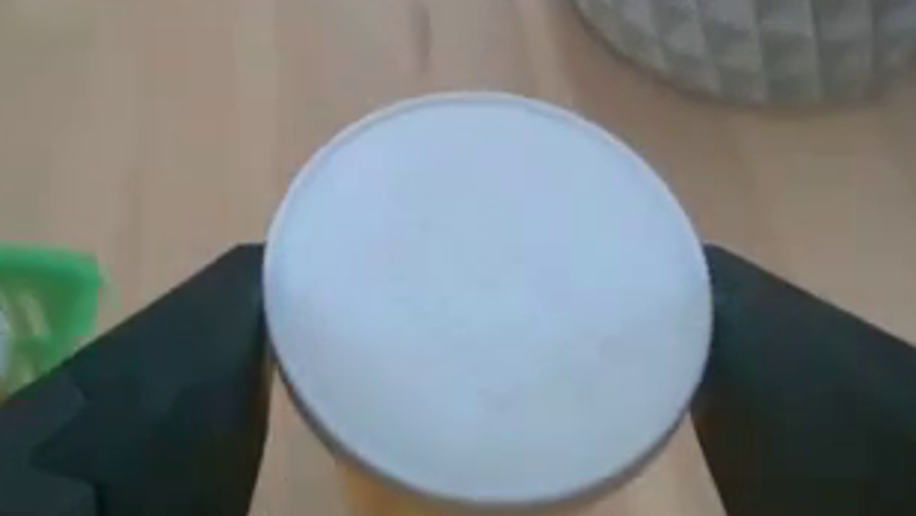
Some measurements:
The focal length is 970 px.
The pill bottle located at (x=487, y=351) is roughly 43 mm across.
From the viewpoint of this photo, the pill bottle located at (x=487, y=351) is 91 mm away.
